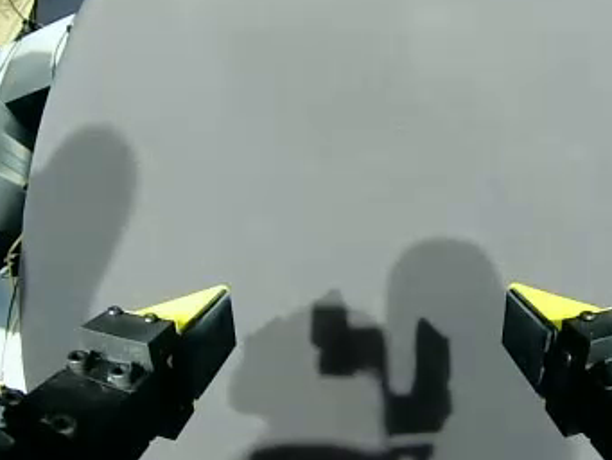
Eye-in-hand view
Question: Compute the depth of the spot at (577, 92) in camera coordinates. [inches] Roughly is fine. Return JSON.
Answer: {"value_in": 9}

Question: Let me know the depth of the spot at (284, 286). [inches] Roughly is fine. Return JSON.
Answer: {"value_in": 10}

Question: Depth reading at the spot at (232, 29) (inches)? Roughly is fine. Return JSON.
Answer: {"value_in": 12}

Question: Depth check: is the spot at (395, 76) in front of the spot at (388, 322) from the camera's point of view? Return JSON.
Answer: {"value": false}

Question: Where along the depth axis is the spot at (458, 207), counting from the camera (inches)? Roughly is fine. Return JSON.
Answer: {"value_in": 9}

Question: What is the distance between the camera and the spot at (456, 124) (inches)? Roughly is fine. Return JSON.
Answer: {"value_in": 10}

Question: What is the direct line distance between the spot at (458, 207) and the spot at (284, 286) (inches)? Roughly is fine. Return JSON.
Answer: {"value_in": 5}

